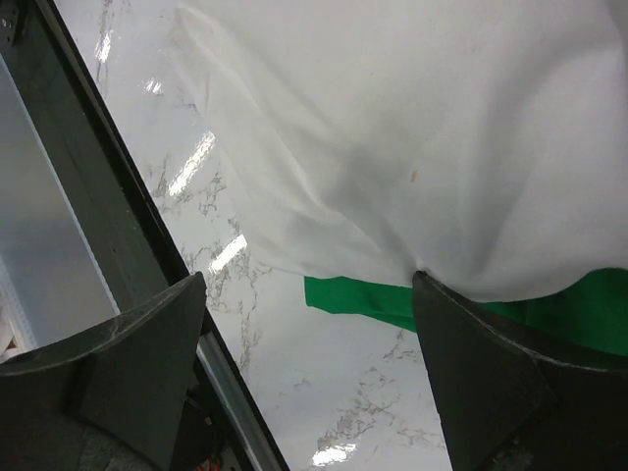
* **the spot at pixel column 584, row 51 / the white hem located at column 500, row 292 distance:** 8.2 cm.
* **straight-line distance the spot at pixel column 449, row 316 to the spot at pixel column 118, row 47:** 38.8 cm.
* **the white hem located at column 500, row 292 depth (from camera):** 13.9 cm.
